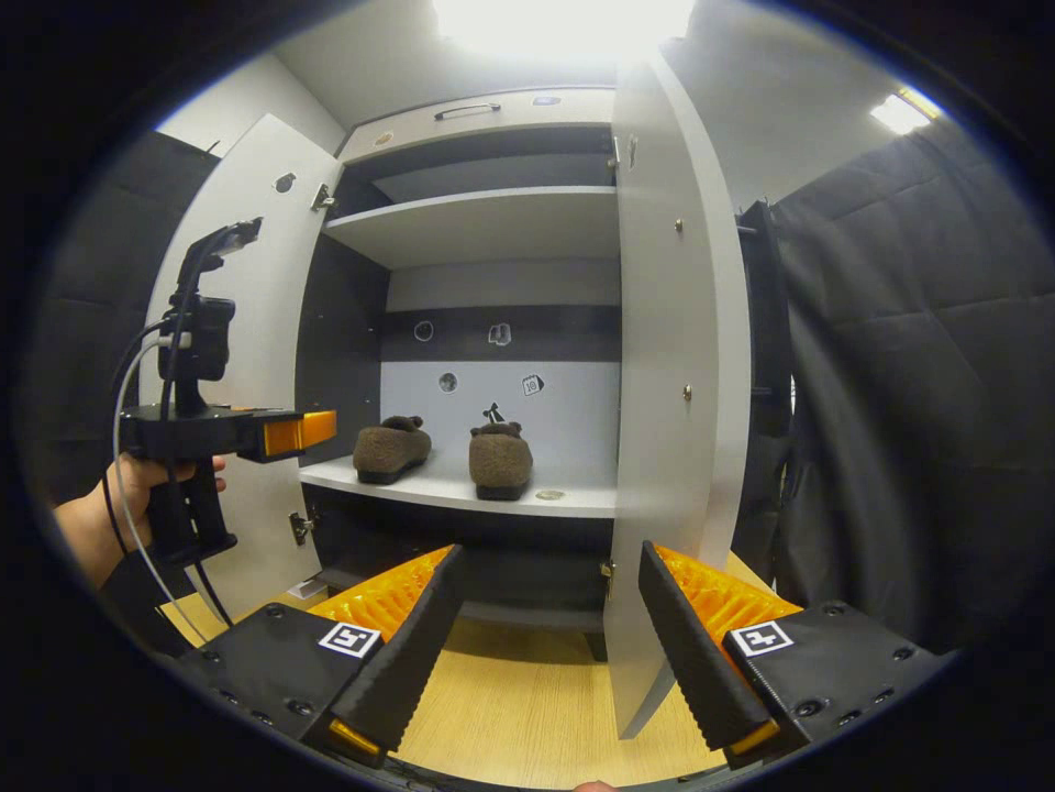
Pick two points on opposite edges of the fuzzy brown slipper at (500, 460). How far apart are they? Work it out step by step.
Real size ~ 7.5 cm
Edge pixels: (469, 460), (532, 460)
Apparent size = 532 - 469 = 63 px
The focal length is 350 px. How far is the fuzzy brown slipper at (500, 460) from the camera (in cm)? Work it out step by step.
Distance from the camera = focal length * real size / apparent size = 350 * 7.5 / 63 = 41.7 cm
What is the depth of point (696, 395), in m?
0.143
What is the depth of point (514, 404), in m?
0.683
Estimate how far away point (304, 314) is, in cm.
43.7
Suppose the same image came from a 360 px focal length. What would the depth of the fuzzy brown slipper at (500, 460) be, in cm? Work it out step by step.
Distance from the camera = focal length * real size / apparent size = 360 * 7.5 / 63 = 42.9 cm
